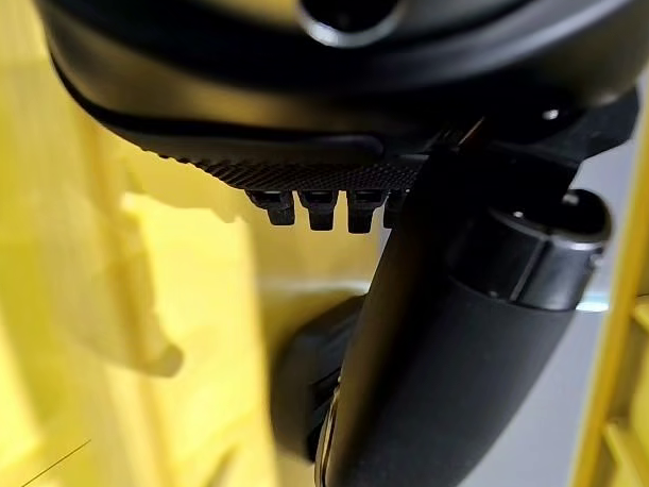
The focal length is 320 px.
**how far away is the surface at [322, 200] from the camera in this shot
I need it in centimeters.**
The depth is 13.4 cm.

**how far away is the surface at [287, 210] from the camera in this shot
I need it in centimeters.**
The depth is 14.5 cm.

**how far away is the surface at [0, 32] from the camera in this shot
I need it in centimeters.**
The depth is 13.3 cm.

